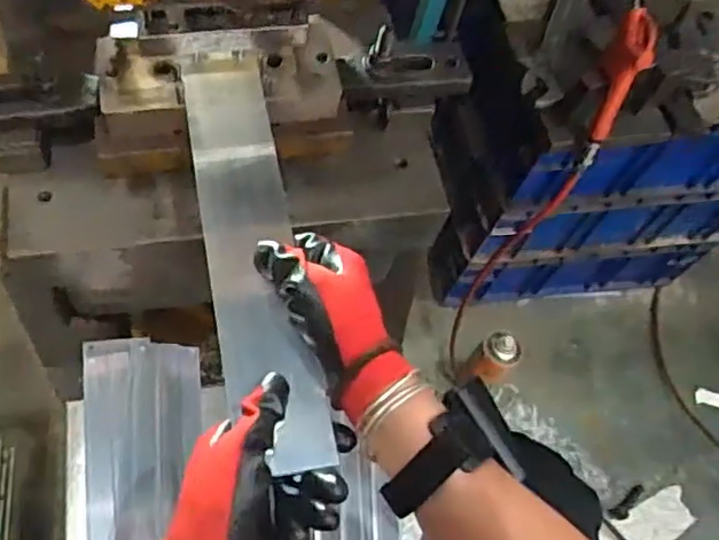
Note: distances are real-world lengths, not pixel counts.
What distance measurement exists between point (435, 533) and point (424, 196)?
29.6 centimetres

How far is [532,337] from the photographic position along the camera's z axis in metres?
1.434

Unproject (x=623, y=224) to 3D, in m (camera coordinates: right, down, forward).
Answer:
(0.434, -0.076, 1.218)

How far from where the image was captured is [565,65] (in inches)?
35.91

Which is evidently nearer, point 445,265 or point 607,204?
point 607,204

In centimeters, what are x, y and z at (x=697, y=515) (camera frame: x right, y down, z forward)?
(59.3, 43.4, 130.8)

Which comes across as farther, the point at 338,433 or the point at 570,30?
the point at 570,30

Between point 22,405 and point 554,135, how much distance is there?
93.9 cm

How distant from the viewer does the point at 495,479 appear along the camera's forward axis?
0.407 m

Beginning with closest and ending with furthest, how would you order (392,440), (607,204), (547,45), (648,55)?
(392,440) → (648,55) → (547,45) → (607,204)

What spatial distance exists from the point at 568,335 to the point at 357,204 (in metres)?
0.923

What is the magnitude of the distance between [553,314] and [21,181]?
1092mm

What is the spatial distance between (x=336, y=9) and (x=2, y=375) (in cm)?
86.2

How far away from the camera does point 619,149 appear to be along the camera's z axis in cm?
95.7

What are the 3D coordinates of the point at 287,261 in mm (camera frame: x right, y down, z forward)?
(-48, -5, 456)

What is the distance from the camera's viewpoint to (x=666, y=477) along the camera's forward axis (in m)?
1.306

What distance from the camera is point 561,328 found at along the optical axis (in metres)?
1.411

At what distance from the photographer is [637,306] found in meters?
1.479

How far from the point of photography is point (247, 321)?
0.465 m

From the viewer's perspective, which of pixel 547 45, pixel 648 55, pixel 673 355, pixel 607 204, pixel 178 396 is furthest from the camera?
pixel 673 355

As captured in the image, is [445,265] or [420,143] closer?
[420,143]

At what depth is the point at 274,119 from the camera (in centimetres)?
57.1

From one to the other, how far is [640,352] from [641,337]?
0.138ft
